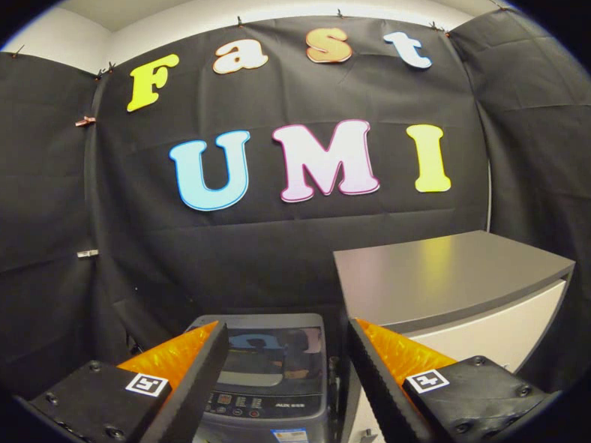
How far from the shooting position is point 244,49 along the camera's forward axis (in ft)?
2.61

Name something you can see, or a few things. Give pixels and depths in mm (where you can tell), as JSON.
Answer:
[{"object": "sticker", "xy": [290, 437]}, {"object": "cabinet", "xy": [462, 300]}, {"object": "washing machine", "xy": [268, 390], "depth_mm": 343}, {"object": "small square marker", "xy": [146, 384], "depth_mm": 57}]

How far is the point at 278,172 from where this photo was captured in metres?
0.84

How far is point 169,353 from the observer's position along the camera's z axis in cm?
9.4

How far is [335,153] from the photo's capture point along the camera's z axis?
2.707ft

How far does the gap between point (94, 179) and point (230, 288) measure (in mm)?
886

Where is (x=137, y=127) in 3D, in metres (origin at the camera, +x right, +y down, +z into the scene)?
(-0.687, -0.478, 0.841)

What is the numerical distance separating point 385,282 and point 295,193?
0.58 metres

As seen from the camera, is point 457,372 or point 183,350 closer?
point 457,372

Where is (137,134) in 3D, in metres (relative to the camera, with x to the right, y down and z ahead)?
(-0.680, -0.439, 0.843)

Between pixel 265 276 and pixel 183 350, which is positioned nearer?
pixel 183 350

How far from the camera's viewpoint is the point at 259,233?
85.5 cm

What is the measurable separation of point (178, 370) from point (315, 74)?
1.03 m

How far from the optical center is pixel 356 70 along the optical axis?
782mm

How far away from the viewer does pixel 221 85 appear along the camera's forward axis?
817 mm

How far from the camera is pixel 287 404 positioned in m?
0.31

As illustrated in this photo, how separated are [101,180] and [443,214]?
4.840 ft

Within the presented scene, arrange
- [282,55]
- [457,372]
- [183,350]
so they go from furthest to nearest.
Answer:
[282,55], [183,350], [457,372]
